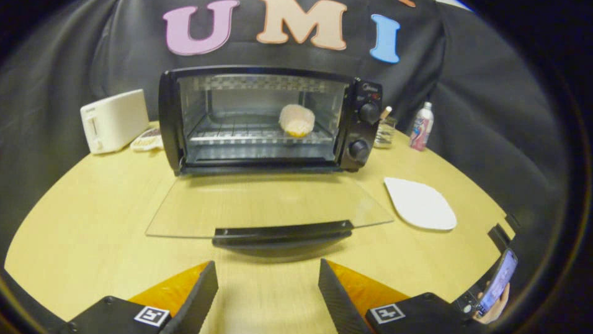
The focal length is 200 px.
<question>How far are the small bottle at pixel (422, 125) and the small patterned dish at pixel (147, 140) from each other? No need to be exact. Reply in plain English.</question>
<answer>It comes to 81 cm.</answer>
<question>From the camera's point of view, is the white toaster at pixel (113, 120) or the small bottle at pixel (422, 125) farther away? Reply in plain English.</question>
<answer>My answer is the small bottle.</answer>
<question>Need depth of the surface at (180, 137) from the camera. No need to be exact. Reply in plain English.</question>
<answer>About 26 cm from the camera.</answer>
<question>If I'm looking through this camera, how far away is the white plate at pixel (420, 203)? No need to be exact. Reply in plain English.</question>
<answer>Roughly 31 cm from the viewpoint.</answer>
<question>Which would the camera see as farther away: the dark handle at pixel (281, 233) or the small patterned dish at pixel (147, 140)? Reply in plain English.</question>
<answer>The farther one is the small patterned dish.</answer>
<question>Please tell me the depth of the surface at (122, 297) as seen from the camera. No need to be exact. Reply in plain English.</question>
<answer>10 cm, roughly.</answer>
<question>Give the depth of the surface at (394, 164) relative to the camera. No need to be exact. Reply in plain English.</question>
<answer>Maybe 49 cm.</answer>
